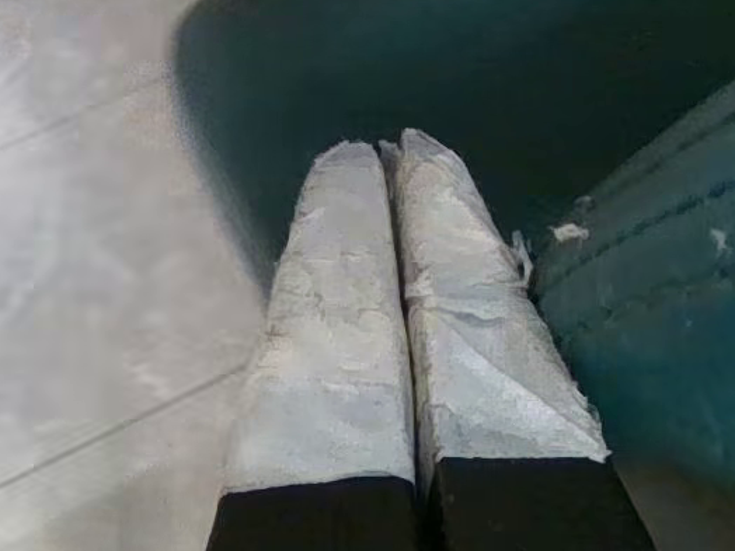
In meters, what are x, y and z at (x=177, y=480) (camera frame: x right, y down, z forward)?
(-0.204, 0.218, 0.976)

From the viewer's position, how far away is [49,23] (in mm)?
1613

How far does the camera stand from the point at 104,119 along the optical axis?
141.2 centimetres

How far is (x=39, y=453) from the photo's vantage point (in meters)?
1.028

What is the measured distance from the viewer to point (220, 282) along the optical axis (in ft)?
3.785

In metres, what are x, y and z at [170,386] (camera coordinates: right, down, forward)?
(-0.232, 0.128, 1.062)

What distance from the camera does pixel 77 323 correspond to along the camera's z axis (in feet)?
3.761

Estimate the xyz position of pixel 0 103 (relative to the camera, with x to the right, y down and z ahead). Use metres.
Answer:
(-0.618, -0.290, 1.478)

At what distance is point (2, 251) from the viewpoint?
4.109 feet

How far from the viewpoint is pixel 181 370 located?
107.1 cm

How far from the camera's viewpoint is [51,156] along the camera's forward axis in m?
1.374

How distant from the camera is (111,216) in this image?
1267 mm
